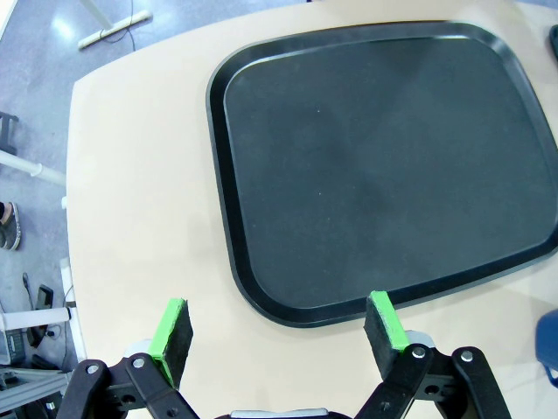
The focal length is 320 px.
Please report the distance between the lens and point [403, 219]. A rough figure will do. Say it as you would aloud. twenty-five centimetres
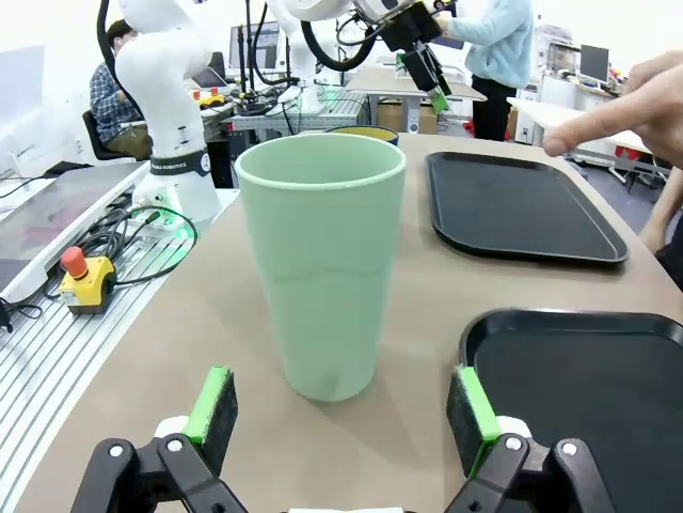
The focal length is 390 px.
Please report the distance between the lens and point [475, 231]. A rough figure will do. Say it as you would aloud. forty-five centimetres
